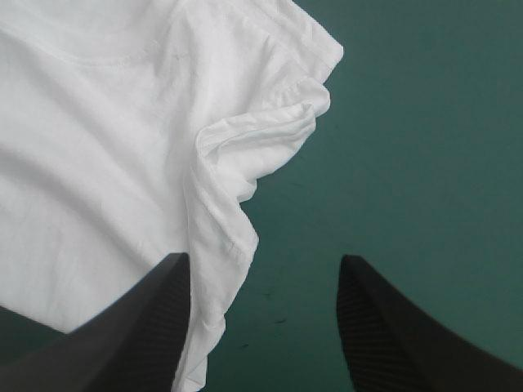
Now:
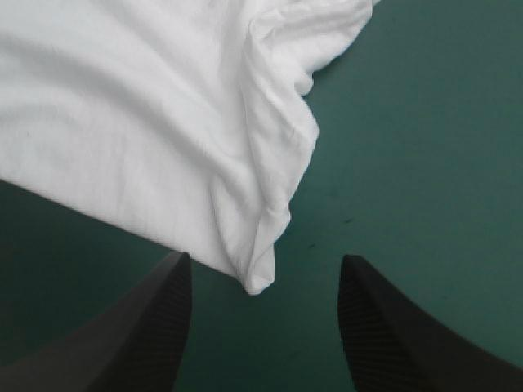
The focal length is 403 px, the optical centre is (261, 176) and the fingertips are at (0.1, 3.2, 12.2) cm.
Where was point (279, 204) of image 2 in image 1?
[213, 317]
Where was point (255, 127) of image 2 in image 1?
[196, 237]
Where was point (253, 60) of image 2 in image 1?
[198, 173]
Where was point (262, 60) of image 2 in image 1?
[206, 174]
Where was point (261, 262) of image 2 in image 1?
[194, 372]
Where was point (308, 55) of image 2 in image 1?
[252, 167]
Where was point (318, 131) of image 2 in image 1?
[257, 241]
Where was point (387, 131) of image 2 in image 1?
[324, 233]
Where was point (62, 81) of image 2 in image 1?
out of view
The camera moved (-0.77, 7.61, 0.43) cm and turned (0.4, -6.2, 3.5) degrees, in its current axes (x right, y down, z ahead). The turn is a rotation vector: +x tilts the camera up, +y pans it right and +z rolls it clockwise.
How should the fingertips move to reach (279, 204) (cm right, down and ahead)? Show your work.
Same point in image 1: (213, 317)
Lens distortion: small
With the camera's turn undone = (213, 317) rotated by (-0.4, 6.2, -3.5) degrees = (265, 321)
Disparity in y = 321 - 204 = 117 px
Pixels from centre = 321 - 176 = 145 px
Depth = (focal length · move down - pixels from centre · move ahead) / disparity = (403 · 7.61 - 145 · 0.43) / 117 = (3066.83 - 62.35) / 117 = 3004.48 / 117 = 25.7 cm
Right of the camera = (x - centre x) · depth / focal length = (279 - 261) · 25.7 / 403 = 1.1 cm
Down from the camera = (y - centre y) · depth / focal length = (204 - 176) · 25.7 / 403 = 1.8 cm
From the fingertips = (right, down, depth) - fingertips = (1.1, 1.8, 25.7) - (0.1, 3.2, 12.2) = (1.0, -1.4, 13.5) cm
Between the fingers? no
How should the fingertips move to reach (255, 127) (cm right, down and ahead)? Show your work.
Same point in image 1: (196, 237)
Lens distortion: small
With the camera's turn undone = (196, 237) rotated by (-0.4, 6.2, -3.5) degrees = (244, 242)
Disparity in y = 242 - 127 = 115 px
Pixels from centre = 242 - 176 = 66 px
Depth = (focal length · move down - pixels from centre · move ahead) / disparity = (403 · 7.61 - 66 · 0.43) / 115 = (3066.83 - 28.38) / 115 = 3038.45 / 115 = 26.4 cm
Right of the camera = (x - centre x) · depth / focal length = (255 - 261) · 26.4 / 403 = -0.4 cm
Down from the camera = (y - centre y) · depth / focal length = (127 - 176) · 26.4 / 403 = -3.2 cm
From the fingertips = (right, down, depth) - fingertips = (-0.4, -3.2, 26.4) - (0.1, 3.2, 12.2) = (-0.5, -6.4, 14.2) cm
Between the fingers? no
